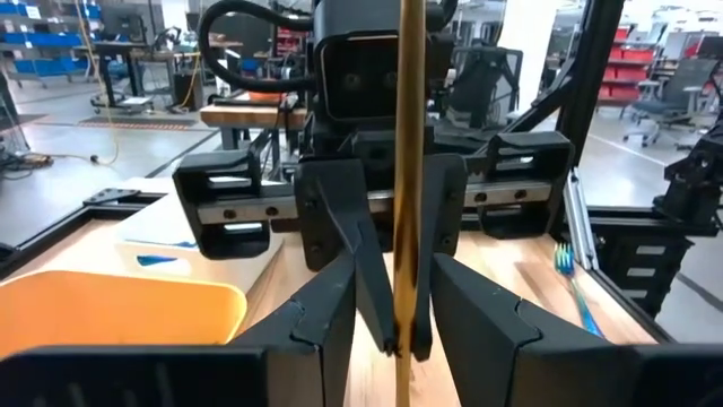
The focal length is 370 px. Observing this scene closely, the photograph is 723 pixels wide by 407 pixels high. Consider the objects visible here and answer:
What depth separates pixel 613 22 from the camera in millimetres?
468

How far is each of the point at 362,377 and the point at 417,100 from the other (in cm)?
29.3

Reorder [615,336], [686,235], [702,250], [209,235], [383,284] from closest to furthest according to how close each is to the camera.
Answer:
[383,284], [209,235], [615,336], [686,235], [702,250]

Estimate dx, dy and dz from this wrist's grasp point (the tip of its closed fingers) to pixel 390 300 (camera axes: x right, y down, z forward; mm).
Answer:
(-1, 12, 12)

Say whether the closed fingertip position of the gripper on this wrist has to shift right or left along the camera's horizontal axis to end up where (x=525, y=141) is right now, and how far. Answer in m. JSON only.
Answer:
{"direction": "right", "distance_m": 0.066}

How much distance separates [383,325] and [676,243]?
0.70 metres

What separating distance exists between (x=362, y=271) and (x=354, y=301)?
38mm

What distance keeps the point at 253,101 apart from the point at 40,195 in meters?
2.13

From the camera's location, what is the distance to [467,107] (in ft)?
7.25

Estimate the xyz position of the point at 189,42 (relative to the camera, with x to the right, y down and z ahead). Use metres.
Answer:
(-2.230, -2.094, 4.638)

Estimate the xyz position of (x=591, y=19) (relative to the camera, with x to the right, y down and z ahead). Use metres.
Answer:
(0.297, -0.243, 0.472)

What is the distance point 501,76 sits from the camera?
7.309ft

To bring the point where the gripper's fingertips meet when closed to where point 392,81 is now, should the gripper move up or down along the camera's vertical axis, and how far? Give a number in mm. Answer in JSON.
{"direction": "up", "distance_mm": 76}

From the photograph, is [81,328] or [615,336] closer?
[81,328]

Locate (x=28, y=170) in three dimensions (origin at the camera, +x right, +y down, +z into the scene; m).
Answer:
(-2.833, -0.307, 3.063)

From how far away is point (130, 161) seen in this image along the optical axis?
10.830 feet

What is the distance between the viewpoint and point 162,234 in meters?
0.38

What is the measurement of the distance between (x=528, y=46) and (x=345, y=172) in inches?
167.31

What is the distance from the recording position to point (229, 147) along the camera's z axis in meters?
1.65

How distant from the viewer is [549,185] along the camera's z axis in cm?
17.9

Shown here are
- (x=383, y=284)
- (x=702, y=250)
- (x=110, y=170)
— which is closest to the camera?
(x=383, y=284)

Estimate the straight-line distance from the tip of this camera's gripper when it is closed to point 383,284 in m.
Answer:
0.02

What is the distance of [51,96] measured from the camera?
4.82m

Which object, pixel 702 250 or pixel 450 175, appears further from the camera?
pixel 702 250

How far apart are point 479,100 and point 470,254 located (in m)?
1.92

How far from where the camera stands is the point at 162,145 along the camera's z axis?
377.2 cm
